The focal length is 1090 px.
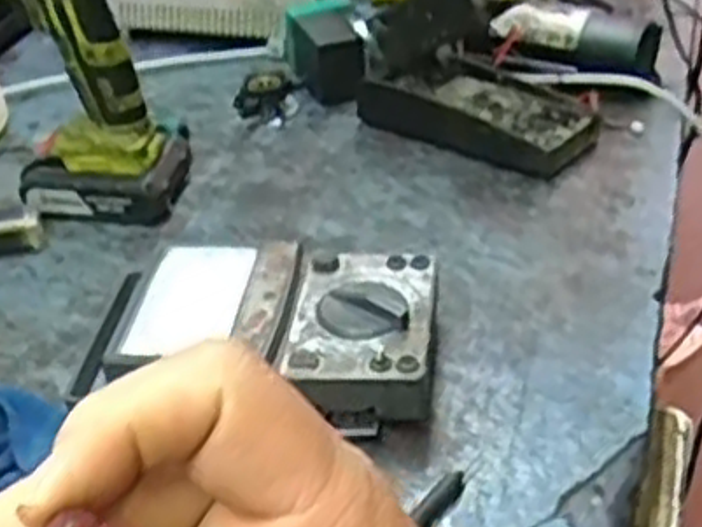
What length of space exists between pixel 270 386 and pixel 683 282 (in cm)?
163.0

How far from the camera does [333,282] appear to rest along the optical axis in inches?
23.43

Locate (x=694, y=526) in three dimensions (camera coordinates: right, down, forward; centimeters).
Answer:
(45.9, 35.4, 149.6)

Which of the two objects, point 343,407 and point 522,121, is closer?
point 343,407

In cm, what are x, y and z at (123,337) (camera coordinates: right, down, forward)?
(-12.0, 3.9, 56.7)

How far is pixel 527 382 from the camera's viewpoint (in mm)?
585

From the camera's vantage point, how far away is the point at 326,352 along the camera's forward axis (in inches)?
21.83

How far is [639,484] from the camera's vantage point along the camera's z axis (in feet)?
1.729

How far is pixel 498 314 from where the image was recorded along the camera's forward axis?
0.634 meters

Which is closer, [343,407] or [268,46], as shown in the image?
[343,407]

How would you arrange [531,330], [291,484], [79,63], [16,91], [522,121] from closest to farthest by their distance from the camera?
[291,484]
[531,330]
[79,63]
[522,121]
[16,91]

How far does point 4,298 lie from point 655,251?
397 millimetres

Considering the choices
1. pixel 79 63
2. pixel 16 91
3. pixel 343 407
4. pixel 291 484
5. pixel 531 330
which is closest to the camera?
pixel 291 484

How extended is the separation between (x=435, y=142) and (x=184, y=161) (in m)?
0.176

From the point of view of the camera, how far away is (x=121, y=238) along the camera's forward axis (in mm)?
724

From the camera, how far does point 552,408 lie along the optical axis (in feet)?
1.861

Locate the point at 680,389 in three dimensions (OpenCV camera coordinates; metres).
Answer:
(0.491, 0.191, 1.685)

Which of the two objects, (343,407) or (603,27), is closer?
(343,407)

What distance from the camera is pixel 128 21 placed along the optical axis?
3.235ft

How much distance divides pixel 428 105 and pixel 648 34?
7.20 inches

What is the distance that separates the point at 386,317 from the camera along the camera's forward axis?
22.24 inches

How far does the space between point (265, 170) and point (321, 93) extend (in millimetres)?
111

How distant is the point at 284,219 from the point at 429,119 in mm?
131
